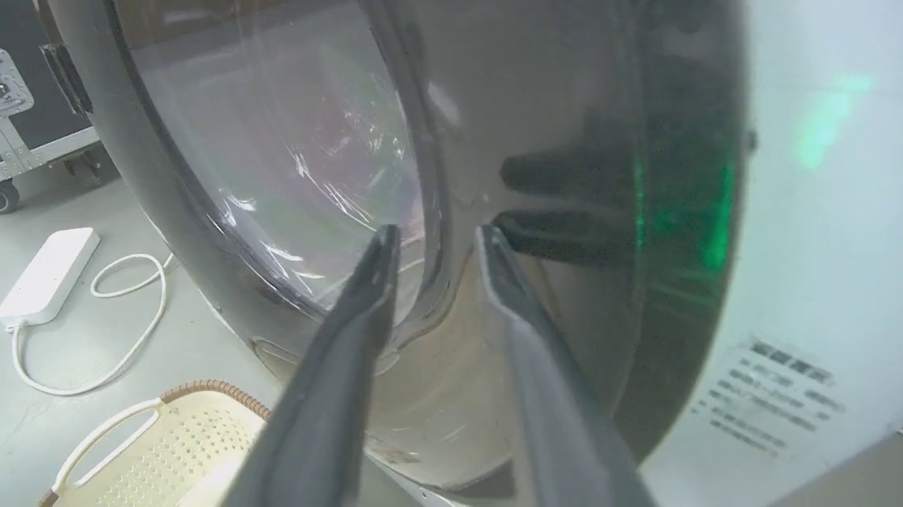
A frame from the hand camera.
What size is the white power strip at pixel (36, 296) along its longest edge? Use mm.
About 241 mm, I think.
